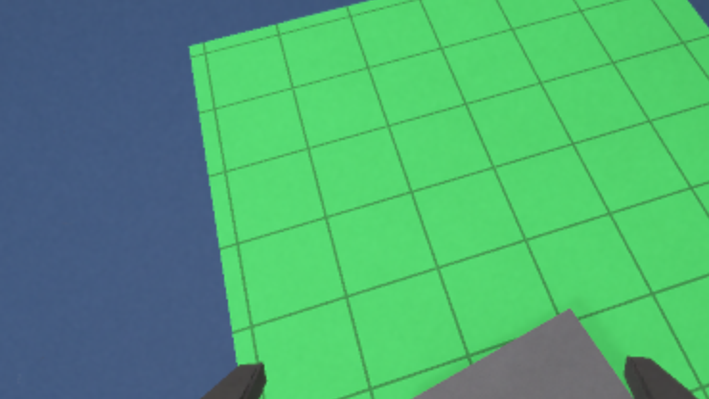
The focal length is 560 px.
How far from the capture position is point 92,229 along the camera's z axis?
14.09 inches

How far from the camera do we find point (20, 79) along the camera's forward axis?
1.427ft

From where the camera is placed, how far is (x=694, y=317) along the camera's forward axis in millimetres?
259

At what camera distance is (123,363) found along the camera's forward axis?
0.31 meters

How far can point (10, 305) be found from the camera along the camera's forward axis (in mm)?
341

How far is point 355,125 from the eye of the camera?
0.36m

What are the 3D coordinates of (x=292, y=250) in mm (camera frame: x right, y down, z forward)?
(-33, 30, 325)

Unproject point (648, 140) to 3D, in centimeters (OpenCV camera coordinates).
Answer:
(18.0, -3.6, 31.7)

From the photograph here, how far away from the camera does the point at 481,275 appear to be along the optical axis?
294 mm

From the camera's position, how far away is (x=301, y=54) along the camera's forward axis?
1.322 ft

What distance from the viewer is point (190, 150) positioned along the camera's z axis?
1.234ft
